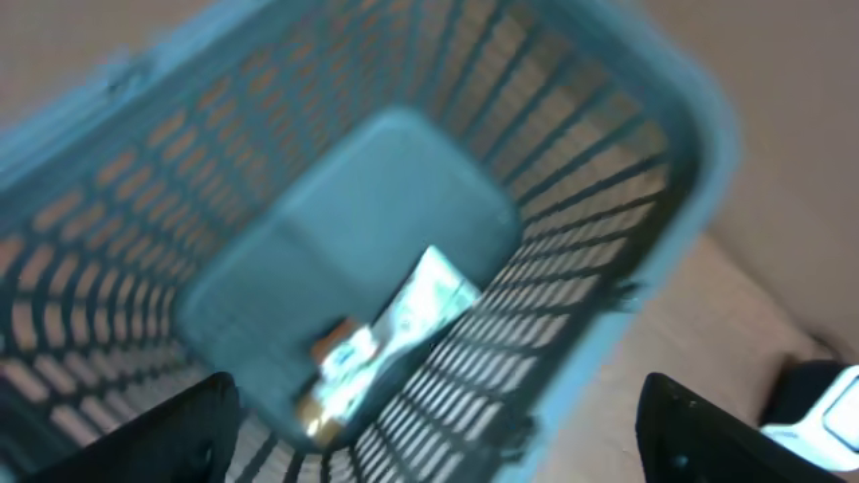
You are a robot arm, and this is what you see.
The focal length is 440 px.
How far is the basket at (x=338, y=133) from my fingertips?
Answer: ~16.2 inches.
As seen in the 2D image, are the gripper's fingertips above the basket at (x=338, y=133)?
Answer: No.
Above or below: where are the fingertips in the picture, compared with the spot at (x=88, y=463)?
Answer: Above.
